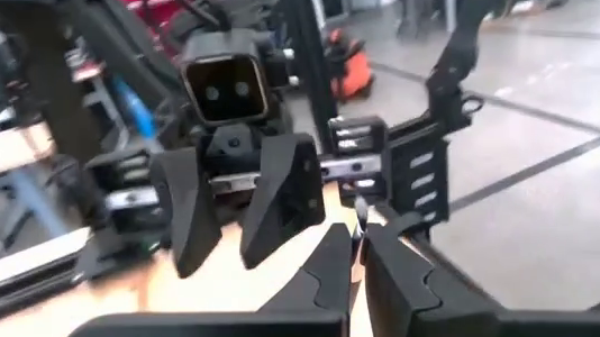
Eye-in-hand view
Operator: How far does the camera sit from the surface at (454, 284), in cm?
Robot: 6.6 cm
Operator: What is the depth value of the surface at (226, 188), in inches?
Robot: 8.9 in
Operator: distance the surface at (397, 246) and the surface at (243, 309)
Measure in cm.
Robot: 37.3 cm
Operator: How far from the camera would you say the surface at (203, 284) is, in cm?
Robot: 47.3 cm
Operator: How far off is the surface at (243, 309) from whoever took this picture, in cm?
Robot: 41.8 cm
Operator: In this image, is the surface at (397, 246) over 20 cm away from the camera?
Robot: No
